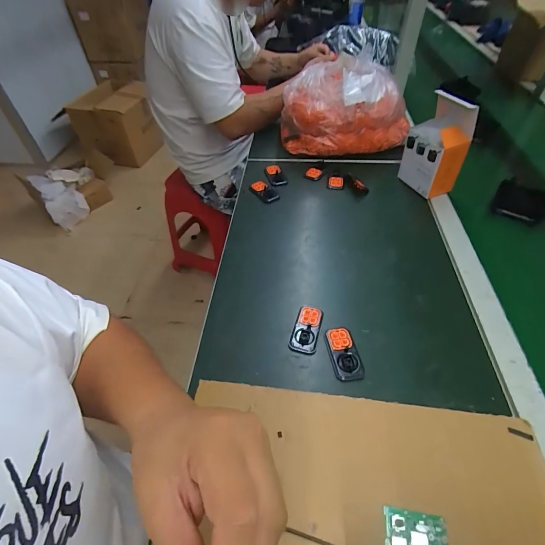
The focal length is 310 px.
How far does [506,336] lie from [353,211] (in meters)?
0.330

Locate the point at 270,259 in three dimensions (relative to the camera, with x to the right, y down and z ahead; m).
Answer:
(-0.005, -0.023, 0.551)

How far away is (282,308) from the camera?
1.574 ft

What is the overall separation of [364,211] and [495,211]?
25.0 cm

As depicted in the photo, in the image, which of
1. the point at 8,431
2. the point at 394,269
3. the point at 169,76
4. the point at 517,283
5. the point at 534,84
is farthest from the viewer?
the point at 534,84

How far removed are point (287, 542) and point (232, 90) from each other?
33.34 inches

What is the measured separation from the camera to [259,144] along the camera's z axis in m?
0.895

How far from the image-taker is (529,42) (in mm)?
993

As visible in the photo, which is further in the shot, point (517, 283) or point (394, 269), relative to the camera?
point (517, 283)

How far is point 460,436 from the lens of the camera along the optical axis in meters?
0.354

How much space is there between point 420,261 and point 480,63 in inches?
42.67

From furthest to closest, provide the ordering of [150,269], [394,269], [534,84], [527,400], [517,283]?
[150,269], [534,84], [517,283], [394,269], [527,400]

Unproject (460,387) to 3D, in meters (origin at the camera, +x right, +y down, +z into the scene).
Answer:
(0.236, 0.145, 0.397)

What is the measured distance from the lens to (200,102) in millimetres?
816

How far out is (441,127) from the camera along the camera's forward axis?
57.3 centimetres

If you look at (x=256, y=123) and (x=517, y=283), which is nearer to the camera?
(x=517, y=283)

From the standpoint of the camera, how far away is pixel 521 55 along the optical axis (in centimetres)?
103.2

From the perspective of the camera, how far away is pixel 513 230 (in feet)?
1.981

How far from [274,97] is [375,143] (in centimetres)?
29.9

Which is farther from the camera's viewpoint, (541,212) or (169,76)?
(169,76)

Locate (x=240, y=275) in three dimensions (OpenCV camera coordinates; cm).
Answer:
(-5.3, 0.5, 52.5)

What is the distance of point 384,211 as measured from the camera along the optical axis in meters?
0.625

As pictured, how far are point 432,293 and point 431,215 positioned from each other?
17.6cm
